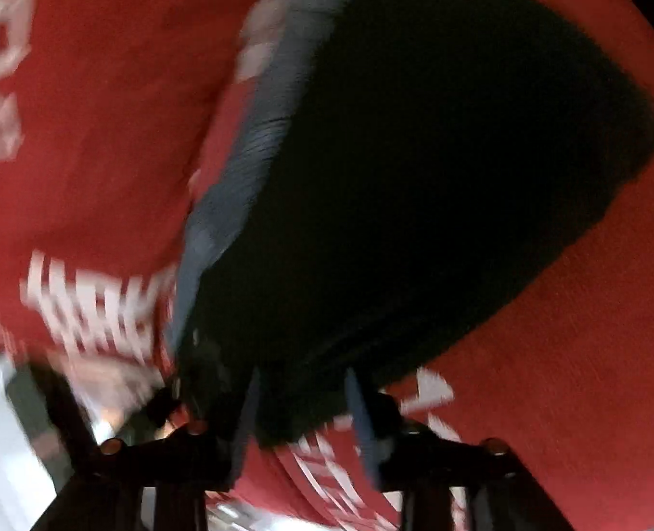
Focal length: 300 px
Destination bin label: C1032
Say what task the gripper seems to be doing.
Picking up a dark fabric item
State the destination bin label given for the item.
C1032
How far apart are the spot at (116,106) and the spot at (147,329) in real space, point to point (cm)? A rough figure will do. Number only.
53
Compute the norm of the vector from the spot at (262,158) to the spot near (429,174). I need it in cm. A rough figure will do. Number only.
10
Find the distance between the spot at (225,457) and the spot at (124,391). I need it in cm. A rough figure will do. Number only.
80
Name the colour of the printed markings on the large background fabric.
White
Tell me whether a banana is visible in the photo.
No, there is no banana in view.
